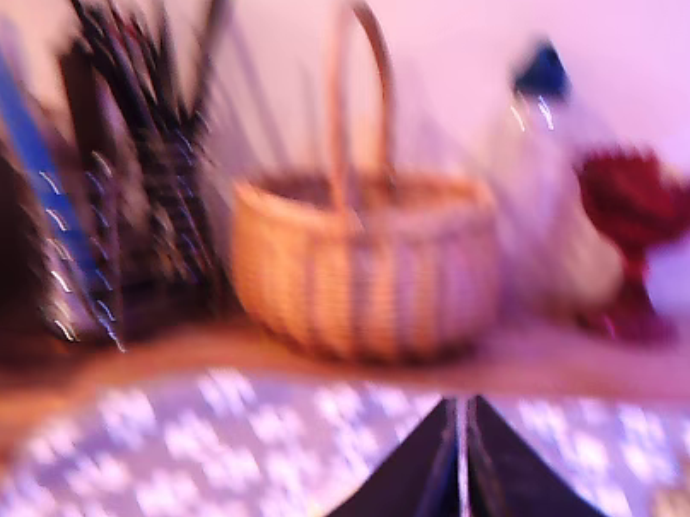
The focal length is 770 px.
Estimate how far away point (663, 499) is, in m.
0.465
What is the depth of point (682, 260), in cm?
74.9
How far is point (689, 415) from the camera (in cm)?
56.2
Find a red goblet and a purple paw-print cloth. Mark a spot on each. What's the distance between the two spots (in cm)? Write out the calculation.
Red goblet: at (637, 205), depth ≈ 64.6 cm
Purple paw-print cloth: at (202, 470), depth ≈ 46.0 cm
Difference in the image plane ≈ 35.3 cm
Depth difference = 64.6 - 46.0 = 18.6 cm
Distance = sqrt(difference in the image plane^2 + depth difference^2) = sqrt(35.3^2 + 18.6^2) = 39.9 cm
